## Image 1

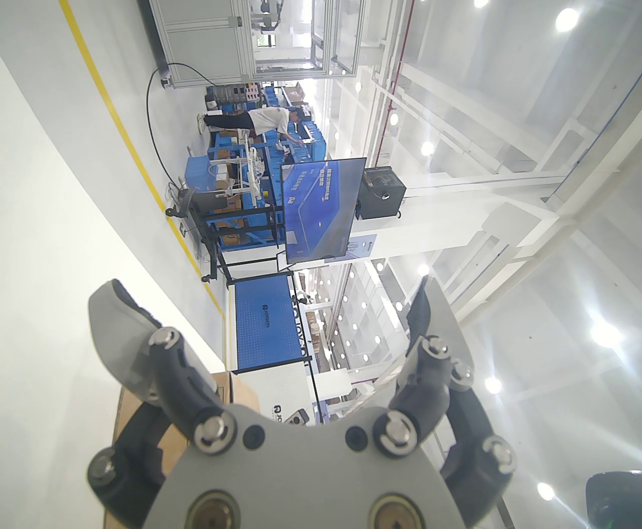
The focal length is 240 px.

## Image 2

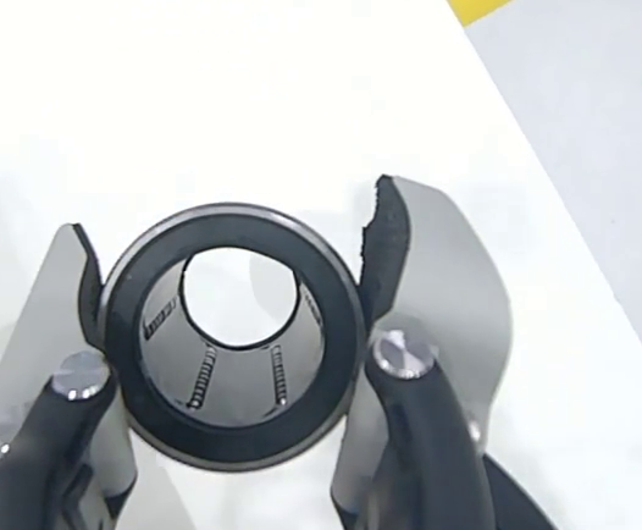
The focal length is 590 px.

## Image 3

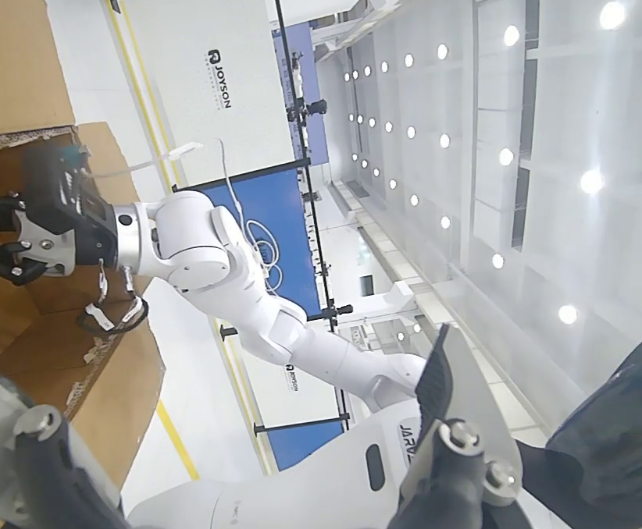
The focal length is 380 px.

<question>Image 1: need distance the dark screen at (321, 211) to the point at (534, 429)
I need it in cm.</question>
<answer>555 cm</answer>
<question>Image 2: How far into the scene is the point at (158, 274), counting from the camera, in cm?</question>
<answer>10 cm</answer>
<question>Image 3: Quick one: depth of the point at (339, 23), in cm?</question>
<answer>785 cm</answer>
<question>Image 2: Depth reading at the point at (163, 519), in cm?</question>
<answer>27 cm</answer>
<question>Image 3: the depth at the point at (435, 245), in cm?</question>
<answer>772 cm</answer>
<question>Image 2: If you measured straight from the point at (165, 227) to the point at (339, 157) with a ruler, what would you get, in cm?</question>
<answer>15 cm</answer>
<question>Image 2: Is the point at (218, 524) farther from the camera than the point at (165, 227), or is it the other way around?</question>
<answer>the point at (218, 524)</answer>
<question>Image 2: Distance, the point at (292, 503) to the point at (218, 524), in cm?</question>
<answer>4 cm</answer>
